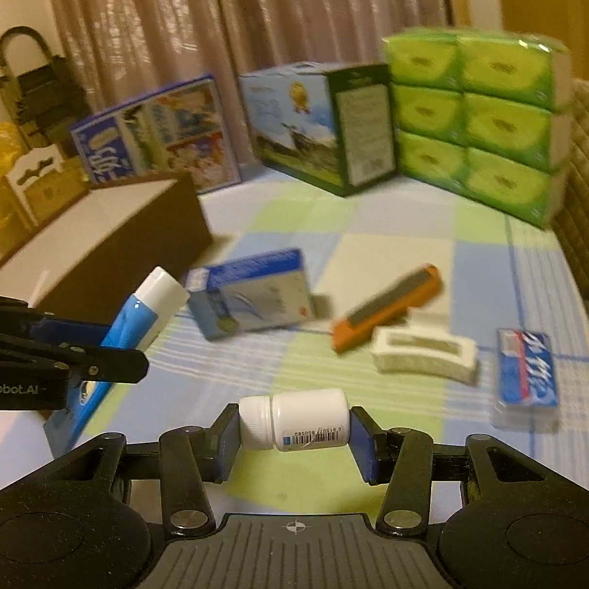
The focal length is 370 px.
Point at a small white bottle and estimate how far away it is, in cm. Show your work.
Pixel: (310, 419)
Edge pixels: (292, 392), (297, 450)
Size in pixels = sqrt((297 - 292)**2 + (450 - 392)**2) = 58 px
Real size ~ 2.2 cm
Distance from the camera = focal length * real size / size in pixels = 370 * 2.2 / 58 = 14.0 cm
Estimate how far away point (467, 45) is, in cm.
31.4
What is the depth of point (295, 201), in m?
0.559
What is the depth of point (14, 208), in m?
1.190
